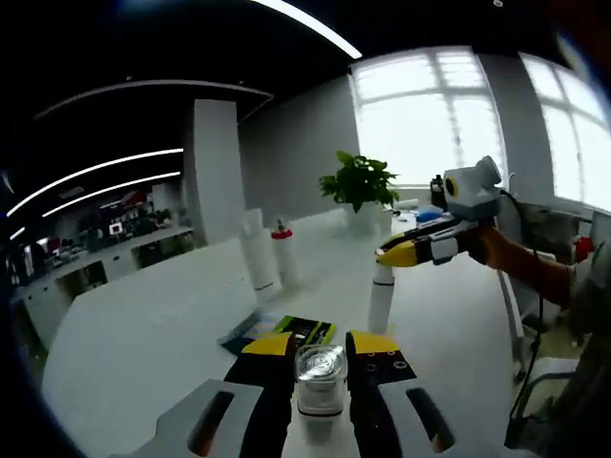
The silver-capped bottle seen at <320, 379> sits 8.3 centimeters from the camera.
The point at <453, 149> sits 152.5 centimeters from the camera.
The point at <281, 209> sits 315.5 centimeters from the camera.
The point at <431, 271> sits 40.4 centimeters from the camera.
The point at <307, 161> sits 262.3 centimeters from the camera.
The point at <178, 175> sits 361.8 centimeters from the camera.
